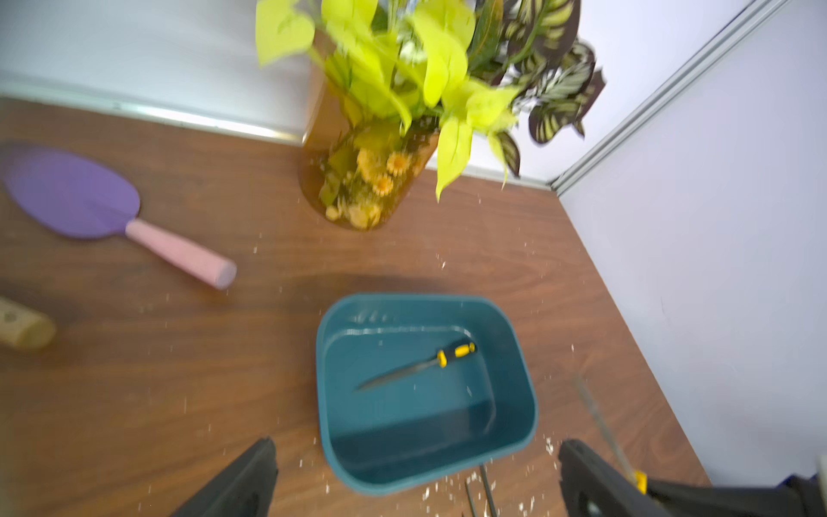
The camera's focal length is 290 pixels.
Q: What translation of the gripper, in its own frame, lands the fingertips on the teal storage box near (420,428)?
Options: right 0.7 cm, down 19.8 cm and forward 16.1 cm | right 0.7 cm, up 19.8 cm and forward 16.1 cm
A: right 0.7 cm, down 19.8 cm and forward 16.1 cm
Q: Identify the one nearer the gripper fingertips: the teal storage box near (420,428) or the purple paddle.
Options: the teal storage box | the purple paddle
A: the teal storage box
